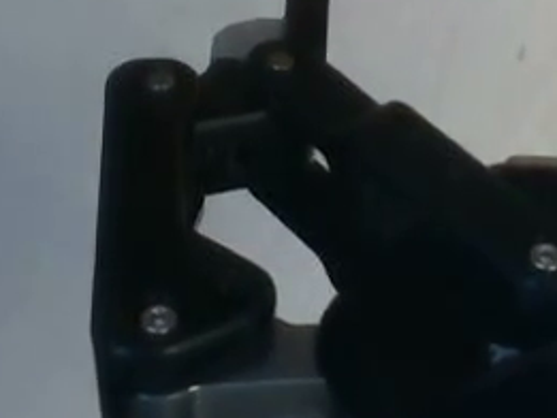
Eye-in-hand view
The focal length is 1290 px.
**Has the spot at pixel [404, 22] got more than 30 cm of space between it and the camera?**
Yes.

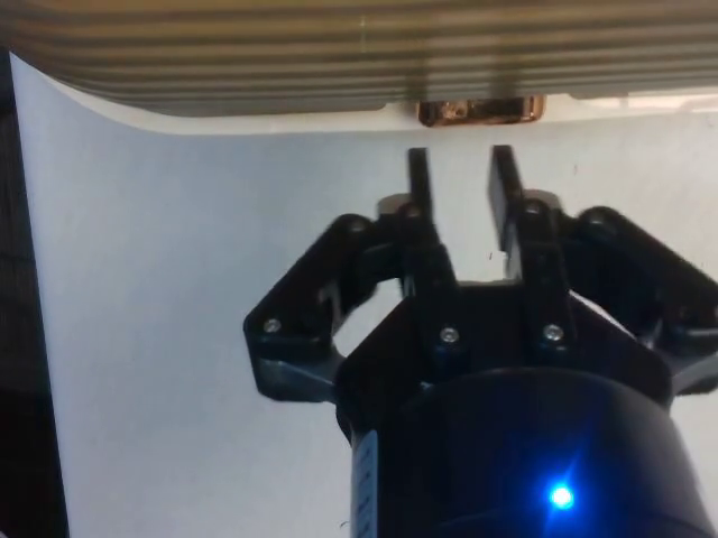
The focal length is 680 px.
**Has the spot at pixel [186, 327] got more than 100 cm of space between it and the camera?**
No.

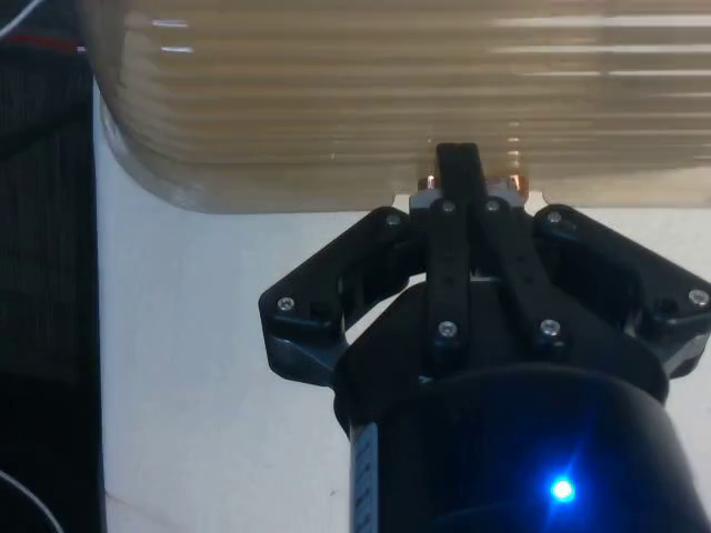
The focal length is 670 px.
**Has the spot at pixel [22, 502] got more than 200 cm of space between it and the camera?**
No.

